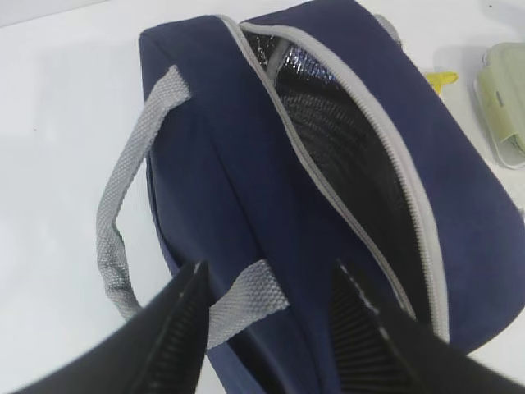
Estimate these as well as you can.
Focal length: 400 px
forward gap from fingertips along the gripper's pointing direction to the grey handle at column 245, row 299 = 30 mm
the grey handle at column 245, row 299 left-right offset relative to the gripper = Left: 10 mm
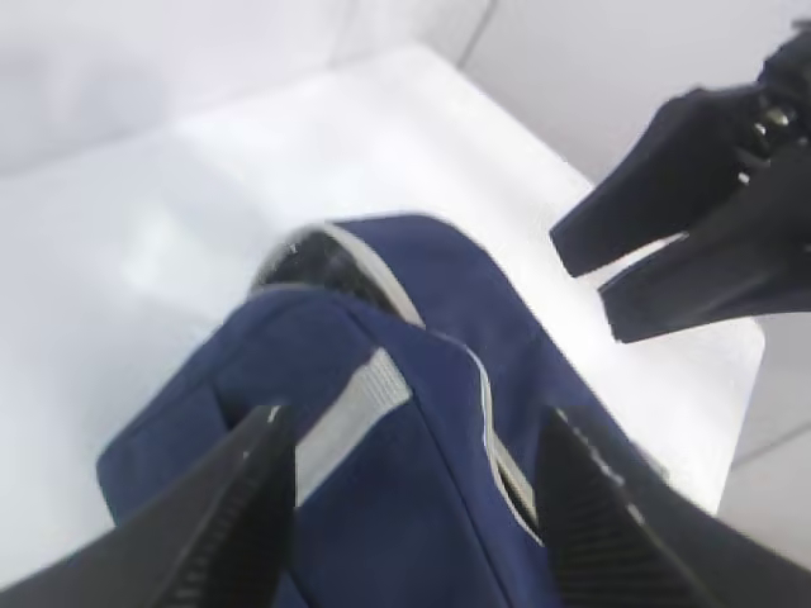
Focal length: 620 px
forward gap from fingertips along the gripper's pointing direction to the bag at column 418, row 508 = 66 mm
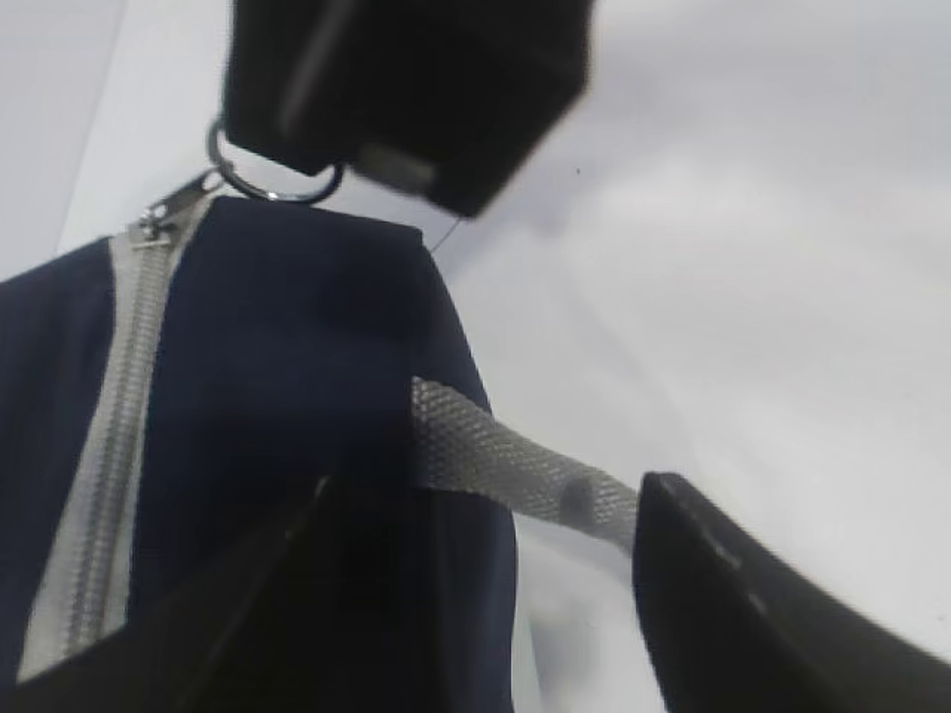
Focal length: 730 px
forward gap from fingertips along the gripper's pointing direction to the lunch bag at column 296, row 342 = 25 mm
